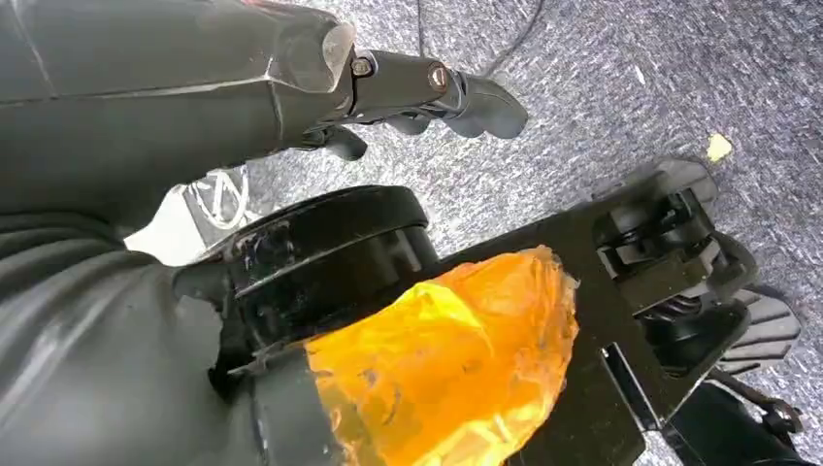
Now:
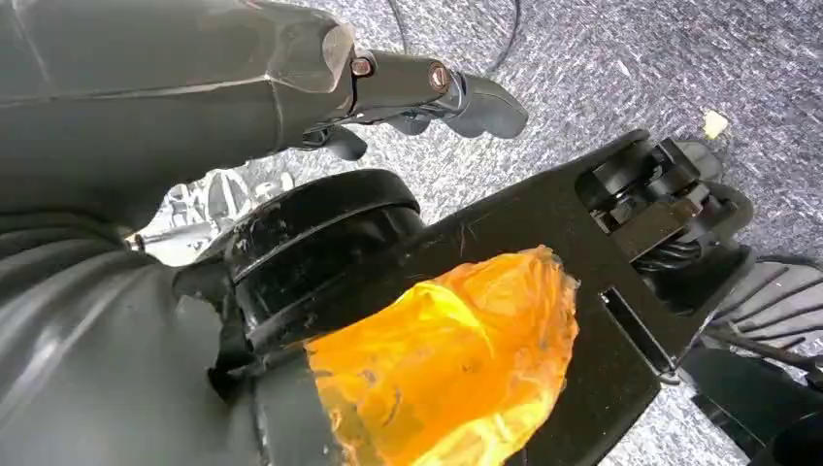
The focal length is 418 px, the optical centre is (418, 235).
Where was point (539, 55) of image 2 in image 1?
[556, 46]
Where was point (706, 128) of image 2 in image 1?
[709, 150]
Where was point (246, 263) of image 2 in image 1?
[248, 283]
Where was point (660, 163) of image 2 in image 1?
[675, 209]
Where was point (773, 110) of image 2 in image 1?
[778, 143]
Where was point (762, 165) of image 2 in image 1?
[755, 195]
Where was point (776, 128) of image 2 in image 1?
[777, 162]
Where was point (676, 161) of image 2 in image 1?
[693, 213]
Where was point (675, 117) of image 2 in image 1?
[682, 134]
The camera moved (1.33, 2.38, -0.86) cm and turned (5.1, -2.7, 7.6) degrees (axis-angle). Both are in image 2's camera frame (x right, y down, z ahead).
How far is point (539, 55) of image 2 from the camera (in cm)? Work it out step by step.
Match in image 1: (556, 46)
Lens distortion: small
Without the rotation = (556, 46) rotated by (-5.1, 2.7, -7.6) degrees = (549, 69)
Parallax in y = 69 - 55 = 14 px
Pixels from centre = 69 - 235 = -166 px
Depth = (focal length * move down - pixels from centre * move ahead) / parallax = (418 * 2.38 - (-166) * (-0.86)) / 14 = (994.84 - 142.76) / 14 = 852.08 / 14 = 60.9 cm
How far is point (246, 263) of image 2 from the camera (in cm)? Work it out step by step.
Match in image 1: (248, 283)
Lens distortion: small
Without the rotation = (248, 283) rotated by (-5.1, 2.7, -7.6) degrees = (278, 341)
Parallax in y = 341 - 263 = 78 px
Pixels from centre = 341 - 235 = 106 px
Depth = (focal length * move down - pixels from centre * move ahead) / parallax = (418 * 2.38 - 106 * (-0.86)) / 78 = (994.84 - (-91.16)) / 78 = 1086 / 78 = 13.9 cm
